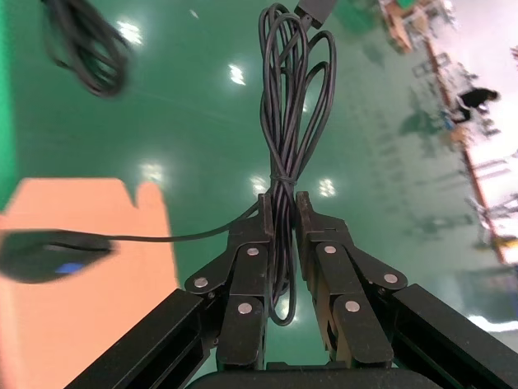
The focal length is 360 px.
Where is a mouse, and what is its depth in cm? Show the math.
Pixel: (42, 255)
Edge pixels: (54, 230), (54, 279)
Apparent size = 279 - 230 = 49 px
Real size ~ 6.6 cm
Depth = focal length * real size / apparent size = 360 * 6.6 / 49 = 48.5 cm
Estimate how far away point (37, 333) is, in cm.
44.3
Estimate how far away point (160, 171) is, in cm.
68.4
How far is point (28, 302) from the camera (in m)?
0.44
